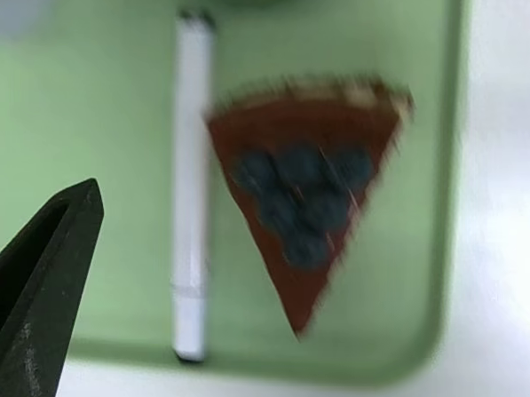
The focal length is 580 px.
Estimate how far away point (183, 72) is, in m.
0.229
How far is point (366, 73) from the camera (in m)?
0.228
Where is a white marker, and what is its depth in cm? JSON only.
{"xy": [195, 26], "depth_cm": 22.5}
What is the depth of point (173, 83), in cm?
24.2
